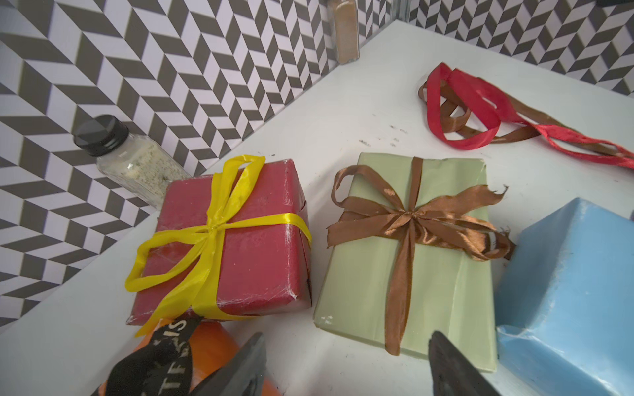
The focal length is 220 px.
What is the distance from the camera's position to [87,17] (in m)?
0.21

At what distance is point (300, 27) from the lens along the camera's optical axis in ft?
1.22

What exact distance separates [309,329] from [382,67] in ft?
1.47

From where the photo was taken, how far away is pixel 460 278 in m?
0.17

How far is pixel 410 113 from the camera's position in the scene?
369 millimetres

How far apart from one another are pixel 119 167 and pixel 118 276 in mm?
143

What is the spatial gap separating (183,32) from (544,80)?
0.55 meters

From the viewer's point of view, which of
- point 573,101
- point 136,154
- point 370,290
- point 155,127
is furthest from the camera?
point 573,101

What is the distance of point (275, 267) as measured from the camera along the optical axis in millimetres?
180

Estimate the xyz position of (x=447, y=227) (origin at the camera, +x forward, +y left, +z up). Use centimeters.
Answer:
(18.3, -9.9, -1.8)

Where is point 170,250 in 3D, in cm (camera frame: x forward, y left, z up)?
(19.4, 13.9, -3.8)

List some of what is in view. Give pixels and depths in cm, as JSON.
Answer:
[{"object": "brown bow", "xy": [408, 218], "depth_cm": 19.3}]

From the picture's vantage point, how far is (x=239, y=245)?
0.19 m

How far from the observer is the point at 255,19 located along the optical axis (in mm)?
319

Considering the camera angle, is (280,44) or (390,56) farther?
(390,56)

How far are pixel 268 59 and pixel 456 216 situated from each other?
35.2 centimetres

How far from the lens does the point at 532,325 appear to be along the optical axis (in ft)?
0.49

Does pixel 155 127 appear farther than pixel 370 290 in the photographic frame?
Yes
